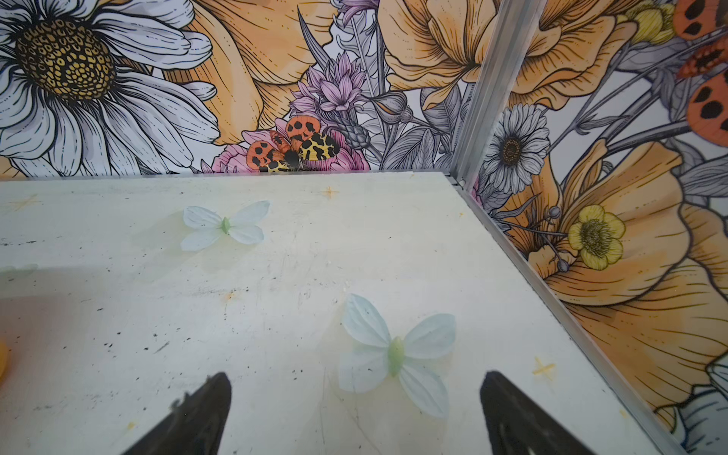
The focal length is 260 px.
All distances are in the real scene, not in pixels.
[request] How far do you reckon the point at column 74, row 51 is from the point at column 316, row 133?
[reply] 11.9 inches
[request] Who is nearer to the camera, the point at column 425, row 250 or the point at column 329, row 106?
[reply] the point at column 425, row 250
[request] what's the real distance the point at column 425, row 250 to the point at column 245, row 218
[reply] 8.7 inches
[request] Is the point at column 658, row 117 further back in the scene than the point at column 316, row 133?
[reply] no
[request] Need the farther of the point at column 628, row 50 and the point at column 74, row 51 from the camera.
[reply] the point at column 74, row 51
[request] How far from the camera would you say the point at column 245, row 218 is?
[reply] 12.4 inches
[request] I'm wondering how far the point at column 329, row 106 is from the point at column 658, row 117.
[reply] 14.6 inches
